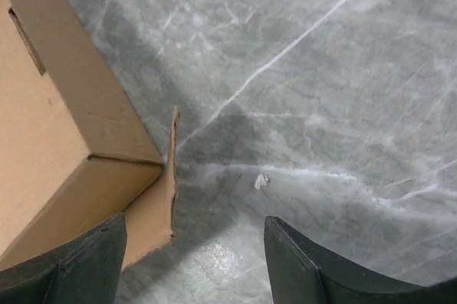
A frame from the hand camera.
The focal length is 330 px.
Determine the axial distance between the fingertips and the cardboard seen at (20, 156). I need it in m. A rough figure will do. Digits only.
0.05

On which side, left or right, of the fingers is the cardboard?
left

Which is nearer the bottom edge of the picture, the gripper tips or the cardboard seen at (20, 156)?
the gripper tips

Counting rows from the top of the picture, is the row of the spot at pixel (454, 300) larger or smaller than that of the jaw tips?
larger

